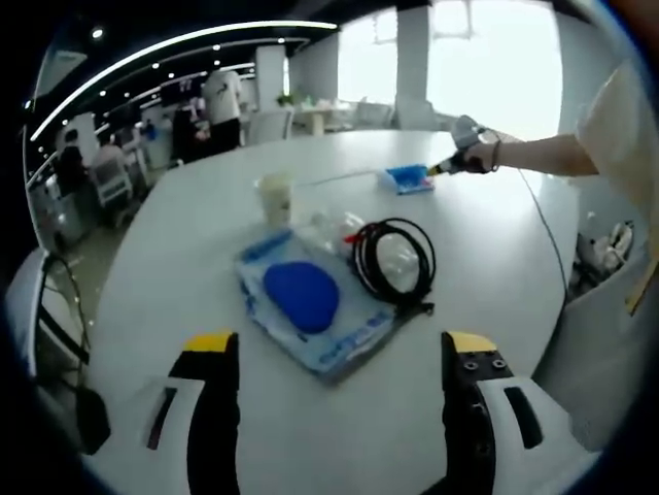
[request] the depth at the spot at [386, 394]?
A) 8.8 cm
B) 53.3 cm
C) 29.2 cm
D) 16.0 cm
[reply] D) 16.0 cm
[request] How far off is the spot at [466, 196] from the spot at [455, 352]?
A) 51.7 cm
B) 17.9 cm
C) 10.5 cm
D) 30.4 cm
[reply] A) 51.7 cm
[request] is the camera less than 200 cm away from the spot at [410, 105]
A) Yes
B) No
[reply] A) Yes
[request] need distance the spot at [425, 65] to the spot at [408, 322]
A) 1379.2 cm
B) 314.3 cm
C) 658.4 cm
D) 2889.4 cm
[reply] B) 314.3 cm
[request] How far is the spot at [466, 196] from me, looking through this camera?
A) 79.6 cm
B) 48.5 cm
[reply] B) 48.5 cm
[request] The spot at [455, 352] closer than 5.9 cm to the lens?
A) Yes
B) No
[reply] B) No
